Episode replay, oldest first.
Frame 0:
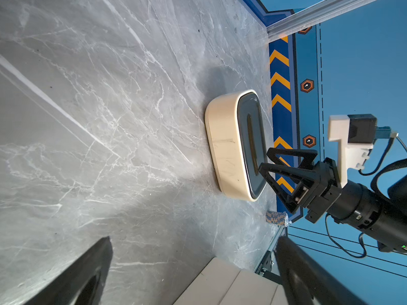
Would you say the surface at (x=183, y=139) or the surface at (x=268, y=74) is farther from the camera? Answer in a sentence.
In this photo, of the surface at (x=183, y=139) and the surface at (x=268, y=74), the more distant one is the surface at (x=268, y=74).
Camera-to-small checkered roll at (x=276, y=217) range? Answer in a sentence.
Relative to the camera, the small checkered roll at (x=276, y=217) sits at a depth of 58.4 cm.
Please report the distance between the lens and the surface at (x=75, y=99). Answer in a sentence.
Seen from the camera, the surface at (x=75, y=99) lies at a depth of 16.4 cm.
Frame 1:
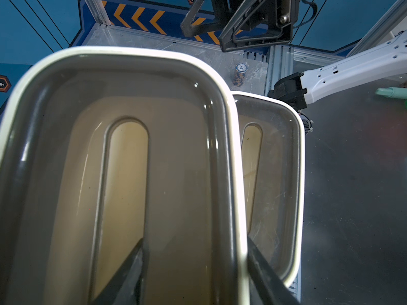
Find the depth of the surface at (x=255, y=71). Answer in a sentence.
The surface at (x=255, y=71) is at a depth of 63.6 cm.
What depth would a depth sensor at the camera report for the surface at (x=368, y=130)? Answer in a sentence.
The distance from the camera to the surface at (x=368, y=130) is 57.2 cm.
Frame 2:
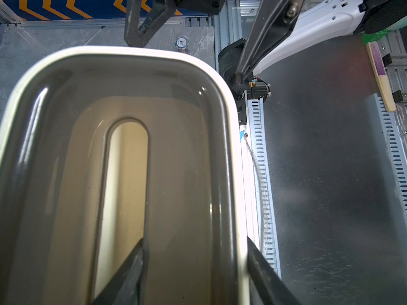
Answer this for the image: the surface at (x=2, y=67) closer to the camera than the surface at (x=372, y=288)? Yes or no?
No
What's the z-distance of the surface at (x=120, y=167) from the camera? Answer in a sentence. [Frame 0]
The surface at (x=120, y=167) has a depth from the camera of 20.0 cm.
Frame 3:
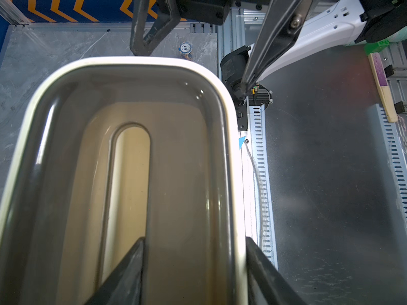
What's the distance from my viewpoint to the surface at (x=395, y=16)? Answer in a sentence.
The camera's distance to the surface at (x=395, y=16) comes out to 28.7 cm.
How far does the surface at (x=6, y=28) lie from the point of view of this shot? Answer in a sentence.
Seen from the camera, the surface at (x=6, y=28) lies at a depth of 56.3 cm.
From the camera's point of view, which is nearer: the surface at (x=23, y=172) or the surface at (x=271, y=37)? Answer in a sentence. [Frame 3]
From the camera's viewpoint, the closer of the surface at (x=23, y=172) and the surface at (x=271, y=37) is the surface at (x=23, y=172).
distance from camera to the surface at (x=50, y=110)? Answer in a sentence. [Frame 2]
The surface at (x=50, y=110) lies at roughly 8.3 cm from the camera.
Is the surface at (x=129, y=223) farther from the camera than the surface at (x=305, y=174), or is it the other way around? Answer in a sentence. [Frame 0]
Comparing how far the surface at (x=129, y=223) and the surface at (x=305, y=174) are from the camera, the farther is the surface at (x=305, y=174).
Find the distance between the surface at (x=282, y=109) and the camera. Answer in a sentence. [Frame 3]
The scene depth at the surface at (x=282, y=109) is 51.6 cm.
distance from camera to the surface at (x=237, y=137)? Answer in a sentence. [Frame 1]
The photo places the surface at (x=237, y=137) at a depth of 8.4 cm.
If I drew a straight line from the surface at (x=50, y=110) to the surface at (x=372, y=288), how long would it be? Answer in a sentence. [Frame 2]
The direct distance between the surface at (x=50, y=110) and the surface at (x=372, y=288) works out to 67.2 cm.
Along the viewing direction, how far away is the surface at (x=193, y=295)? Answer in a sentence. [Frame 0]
The surface at (x=193, y=295) has a depth from the camera of 27.6 cm.
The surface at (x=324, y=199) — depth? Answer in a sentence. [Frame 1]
Along the camera's viewing axis, the surface at (x=324, y=199) is 49.4 cm out.
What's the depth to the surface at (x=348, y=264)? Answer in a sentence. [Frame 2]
The surface at (x=348, y=264) sits 43.8 cm from the camera.
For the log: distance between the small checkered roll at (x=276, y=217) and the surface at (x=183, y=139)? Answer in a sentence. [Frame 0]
As the crow flies, the small checkered roll at (x=276, y=217) to the surface at (x=183, y=139) is 46.4 cm.
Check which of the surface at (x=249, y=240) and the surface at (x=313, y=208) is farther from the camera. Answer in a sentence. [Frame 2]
Checking the surface at (x=249, y=240) against the surface at (x=313, y=208), the farther from the camera turns out to be the surface at (x=313, y=208).
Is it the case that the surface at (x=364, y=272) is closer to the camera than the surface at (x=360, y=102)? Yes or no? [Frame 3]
Yes
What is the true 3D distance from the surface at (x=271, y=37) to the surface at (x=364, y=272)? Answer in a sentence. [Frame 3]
The actual distance between the surface at (x=271, y=37) and the surface at (x=364, y=272) is close to 57.7 cm.
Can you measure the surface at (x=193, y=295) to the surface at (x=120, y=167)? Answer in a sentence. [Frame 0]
A string stretched from the surface at (x=193, y=295) to the surface at (x=120, y=167) would measure 22.7 cm.
